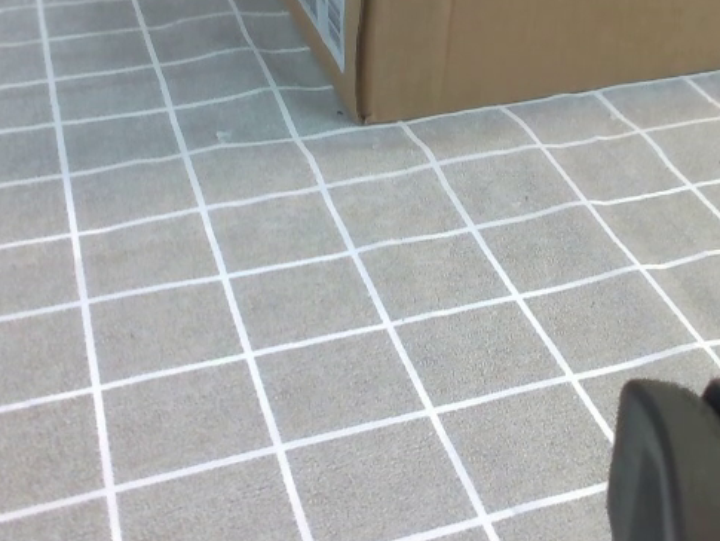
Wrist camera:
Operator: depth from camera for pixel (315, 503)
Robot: roughly 9.9 in
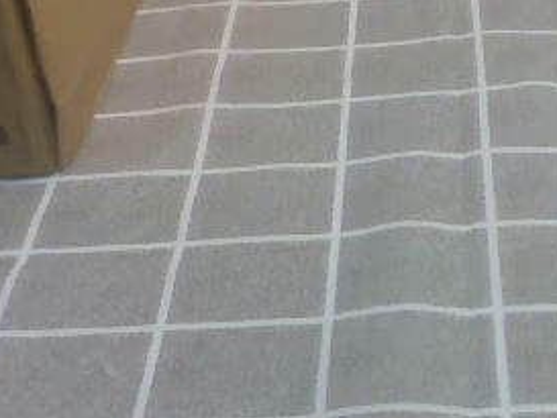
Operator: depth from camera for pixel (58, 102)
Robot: roughly 16.0 in
